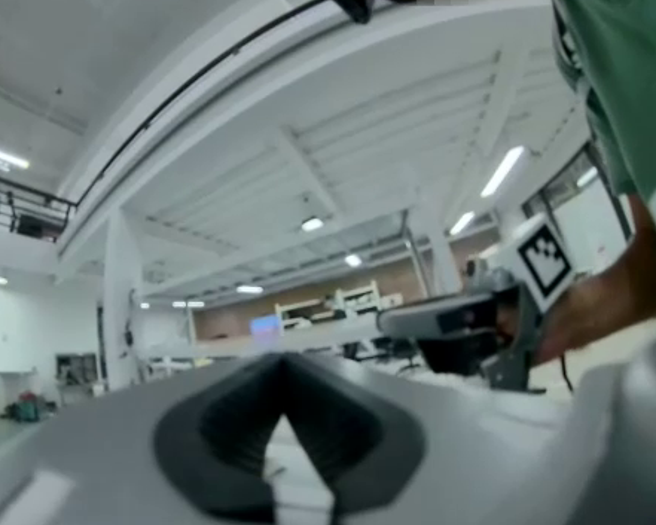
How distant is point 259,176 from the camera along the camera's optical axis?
2025mm

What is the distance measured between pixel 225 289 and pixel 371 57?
188.0 centimetres

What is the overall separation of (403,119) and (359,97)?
1.780ft

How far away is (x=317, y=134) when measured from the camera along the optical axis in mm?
1711

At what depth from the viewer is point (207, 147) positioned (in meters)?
1.179

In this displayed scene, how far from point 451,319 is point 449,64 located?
6.774 ft

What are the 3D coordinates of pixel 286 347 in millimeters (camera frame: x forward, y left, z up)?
(881, 161, -349)

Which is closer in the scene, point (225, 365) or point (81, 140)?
point (225, 365)

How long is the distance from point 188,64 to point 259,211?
98.98 inches

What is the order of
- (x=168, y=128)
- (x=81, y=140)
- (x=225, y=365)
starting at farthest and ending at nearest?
(x=81, y=140)
(x=168, y=128)
(x=225, y=365)

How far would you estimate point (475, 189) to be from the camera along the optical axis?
124.19 inches

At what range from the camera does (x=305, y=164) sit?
1.748 m

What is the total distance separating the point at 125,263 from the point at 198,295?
0.688 metres

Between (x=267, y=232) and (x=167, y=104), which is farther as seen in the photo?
(x=267, y=232)

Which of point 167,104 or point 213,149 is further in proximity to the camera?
point 167,104

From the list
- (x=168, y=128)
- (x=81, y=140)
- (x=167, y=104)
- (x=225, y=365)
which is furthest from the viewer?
(x=81, y=140)

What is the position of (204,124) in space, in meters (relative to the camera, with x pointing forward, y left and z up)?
(1.117, 0.755, 0.885)

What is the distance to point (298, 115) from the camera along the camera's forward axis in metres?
1.467

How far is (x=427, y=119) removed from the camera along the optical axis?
1825mm

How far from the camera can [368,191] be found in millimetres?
2826

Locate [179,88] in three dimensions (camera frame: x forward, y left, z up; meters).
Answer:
(1.582, 1.468, 1.821)

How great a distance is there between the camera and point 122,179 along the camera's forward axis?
1380 millimetres

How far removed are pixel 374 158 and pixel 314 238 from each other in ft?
5.589
